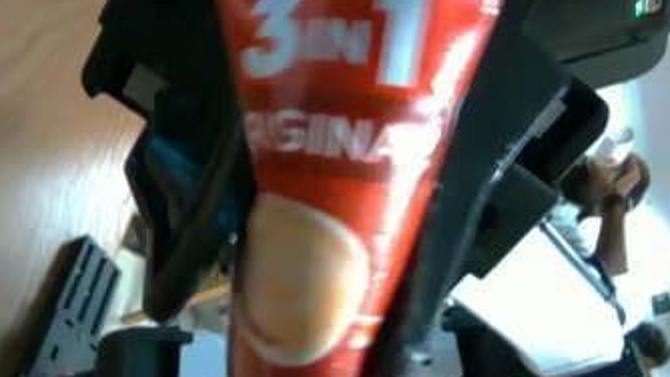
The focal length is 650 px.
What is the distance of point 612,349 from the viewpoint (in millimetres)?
394

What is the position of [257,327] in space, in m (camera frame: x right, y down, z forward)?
(-0.009, 0.015, 0.070)

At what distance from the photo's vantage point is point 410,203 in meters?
0.069

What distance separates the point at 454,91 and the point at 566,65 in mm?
156

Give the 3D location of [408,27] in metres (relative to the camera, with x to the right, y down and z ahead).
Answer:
(0.007, -0.015, 0.064)

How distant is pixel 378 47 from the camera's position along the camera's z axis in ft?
0.210

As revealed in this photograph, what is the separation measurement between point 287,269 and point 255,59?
0.072ft

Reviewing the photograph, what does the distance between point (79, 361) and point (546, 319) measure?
16.37 inches

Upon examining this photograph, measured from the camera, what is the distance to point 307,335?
68mm

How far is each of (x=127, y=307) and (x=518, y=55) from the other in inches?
25.11

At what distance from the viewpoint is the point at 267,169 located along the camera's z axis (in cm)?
6.8

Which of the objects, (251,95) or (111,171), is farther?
(111,171)

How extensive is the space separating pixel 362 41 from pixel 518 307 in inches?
12.19

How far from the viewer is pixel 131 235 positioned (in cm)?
74.6

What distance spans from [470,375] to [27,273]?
1.309ft

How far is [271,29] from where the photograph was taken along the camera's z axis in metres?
0.066

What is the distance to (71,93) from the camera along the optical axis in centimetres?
73.1

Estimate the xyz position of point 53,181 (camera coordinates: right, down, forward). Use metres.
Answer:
(-0.290, -0.008, 0.647)

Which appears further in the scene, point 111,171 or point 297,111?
point 111,171

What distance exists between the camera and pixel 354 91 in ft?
0.212

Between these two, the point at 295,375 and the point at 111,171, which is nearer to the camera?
the point at 295,375
